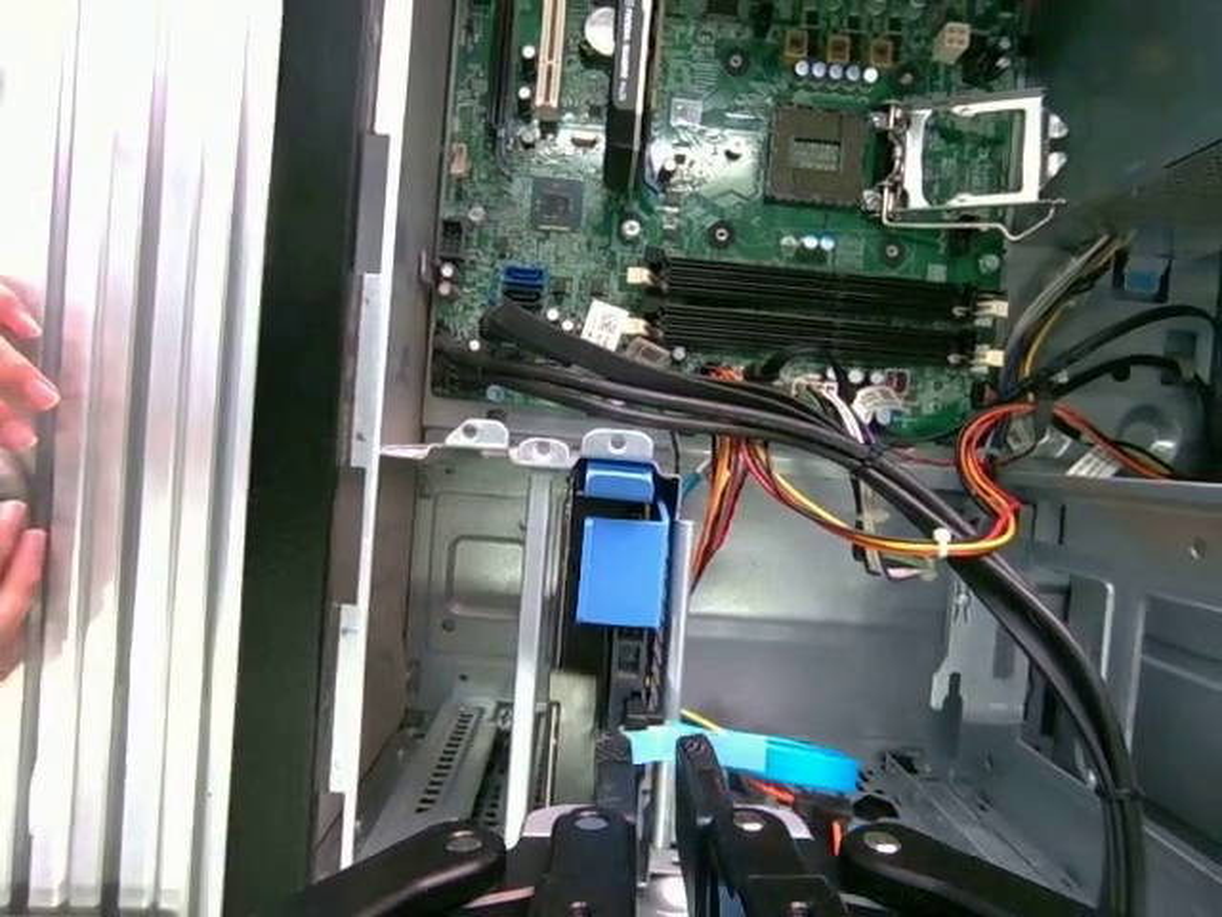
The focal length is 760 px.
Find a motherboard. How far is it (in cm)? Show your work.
Pixel: (669, 167)
Edge pixels: (444, 179), (983, 219)
Span in pixels = √((983 - 444)² + (219 - 179)²) = 540 px
True span ≈ 23.1 cm
Distance from the camera = focal length · true span / span in pixels = 760 · 23.1 / 540 = 32.5 cm
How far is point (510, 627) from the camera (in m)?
0.34
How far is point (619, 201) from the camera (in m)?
0.32
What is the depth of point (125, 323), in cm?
33.8
